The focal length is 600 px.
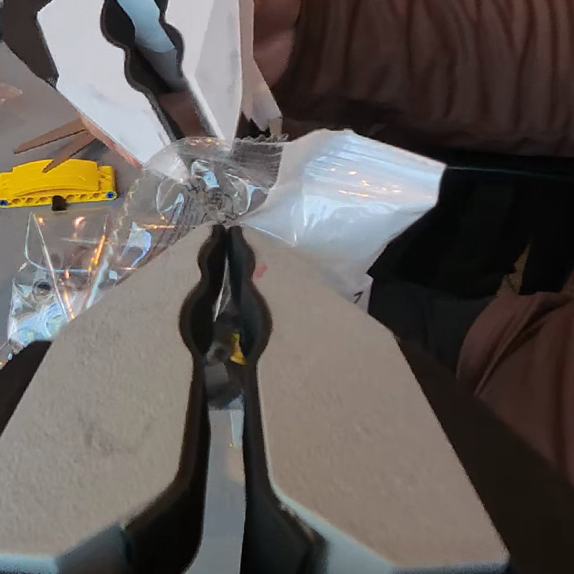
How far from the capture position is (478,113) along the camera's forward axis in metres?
0.380

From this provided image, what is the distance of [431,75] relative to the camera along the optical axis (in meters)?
0.361

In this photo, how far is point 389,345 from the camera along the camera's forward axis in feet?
0.317

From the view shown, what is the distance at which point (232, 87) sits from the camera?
0.153m

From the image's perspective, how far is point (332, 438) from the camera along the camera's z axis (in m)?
0.080

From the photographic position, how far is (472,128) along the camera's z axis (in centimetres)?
39.0

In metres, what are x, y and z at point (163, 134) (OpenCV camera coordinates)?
(-0.033, -0.039, 0.152)

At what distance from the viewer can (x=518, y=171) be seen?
43.3cm

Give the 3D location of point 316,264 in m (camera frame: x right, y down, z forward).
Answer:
(0.006, -0.006, 0.150)

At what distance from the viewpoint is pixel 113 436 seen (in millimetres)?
77

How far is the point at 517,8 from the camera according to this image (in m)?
0.358

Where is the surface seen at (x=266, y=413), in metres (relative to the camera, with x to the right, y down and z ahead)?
(-0.003, 0.018, 0.082)
